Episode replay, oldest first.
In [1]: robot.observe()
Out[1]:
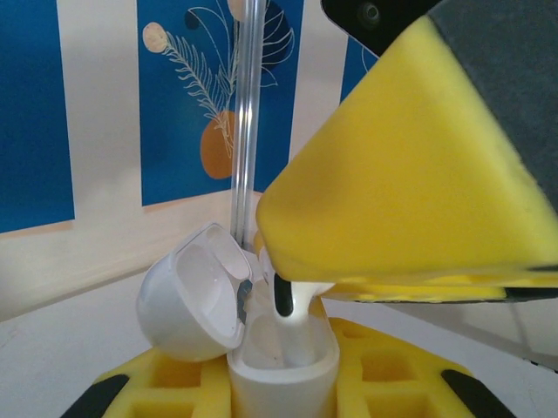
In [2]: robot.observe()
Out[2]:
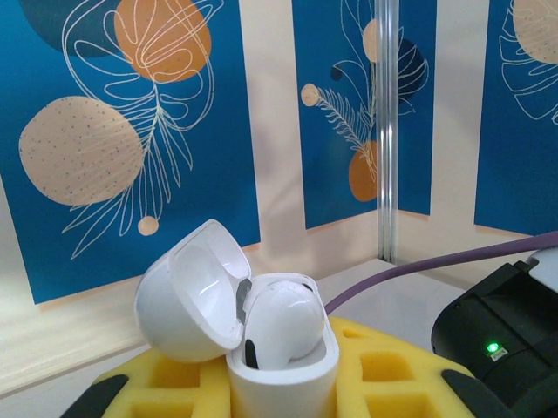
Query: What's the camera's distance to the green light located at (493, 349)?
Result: 151 mm
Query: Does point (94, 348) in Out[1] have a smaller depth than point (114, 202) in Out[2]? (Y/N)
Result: Y
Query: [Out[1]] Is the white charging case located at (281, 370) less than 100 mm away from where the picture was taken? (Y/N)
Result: Y
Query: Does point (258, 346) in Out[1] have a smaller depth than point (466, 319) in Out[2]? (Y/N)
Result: Y
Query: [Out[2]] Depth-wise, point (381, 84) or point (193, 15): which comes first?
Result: point (193, 15)
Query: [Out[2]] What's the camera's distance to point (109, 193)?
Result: 577 mm
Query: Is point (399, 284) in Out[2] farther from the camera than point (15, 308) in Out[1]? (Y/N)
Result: Y
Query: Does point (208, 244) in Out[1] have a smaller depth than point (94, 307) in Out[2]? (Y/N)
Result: Y
